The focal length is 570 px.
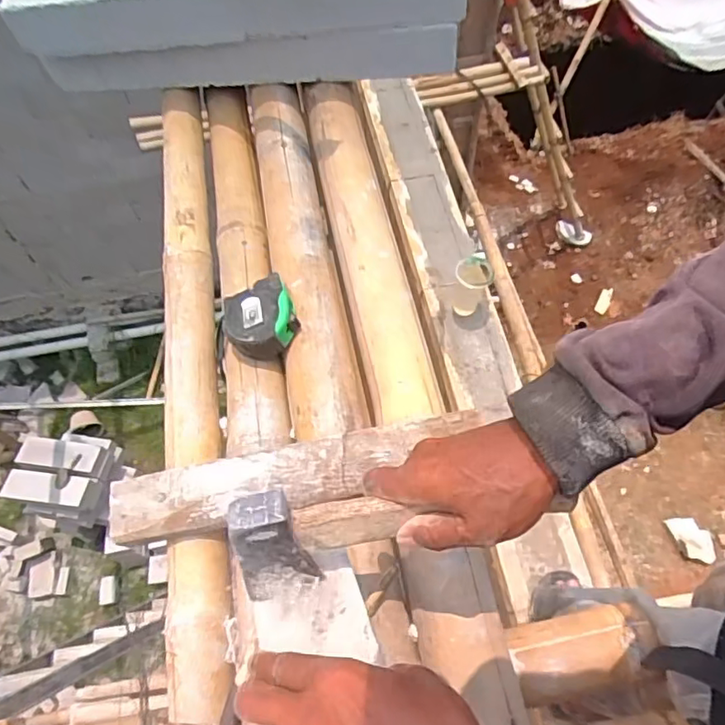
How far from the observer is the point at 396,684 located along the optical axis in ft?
0.972

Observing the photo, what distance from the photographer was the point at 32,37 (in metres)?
0.763

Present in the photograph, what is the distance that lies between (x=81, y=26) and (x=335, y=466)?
0.670m

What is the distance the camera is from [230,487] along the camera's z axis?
0.508 meters

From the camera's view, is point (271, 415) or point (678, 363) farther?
point (271, 415)

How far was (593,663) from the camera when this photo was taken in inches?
20.04

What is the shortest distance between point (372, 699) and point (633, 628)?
34.9 centimetres

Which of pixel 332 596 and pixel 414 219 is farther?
pixel 414 219

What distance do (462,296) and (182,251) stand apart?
2.996 feet

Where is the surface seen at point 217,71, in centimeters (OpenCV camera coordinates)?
(-20.6, -41.3, 80.7)

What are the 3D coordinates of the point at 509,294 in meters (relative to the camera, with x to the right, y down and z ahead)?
(0.675, -0.314, 2.614)

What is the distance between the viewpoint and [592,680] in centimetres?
50.2

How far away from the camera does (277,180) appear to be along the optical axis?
0.743 m

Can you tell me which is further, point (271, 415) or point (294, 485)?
point (271, 415)

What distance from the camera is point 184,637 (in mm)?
489

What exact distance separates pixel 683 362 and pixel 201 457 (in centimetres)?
44.9

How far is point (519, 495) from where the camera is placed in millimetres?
327

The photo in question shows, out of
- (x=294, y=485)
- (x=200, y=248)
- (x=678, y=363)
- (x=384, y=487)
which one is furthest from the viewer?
(x=200, y=248)

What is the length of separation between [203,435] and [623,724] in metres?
0.473

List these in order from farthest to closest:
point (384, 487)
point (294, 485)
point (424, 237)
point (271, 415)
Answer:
point (424, 237) > point (271, 415) > point (294, 485) > point (384, 487)

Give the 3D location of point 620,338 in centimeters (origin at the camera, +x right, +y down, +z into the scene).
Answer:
(14.5, -1.4, 31.9)

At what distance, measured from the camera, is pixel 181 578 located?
50.9 cm

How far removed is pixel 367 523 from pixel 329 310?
327 mm
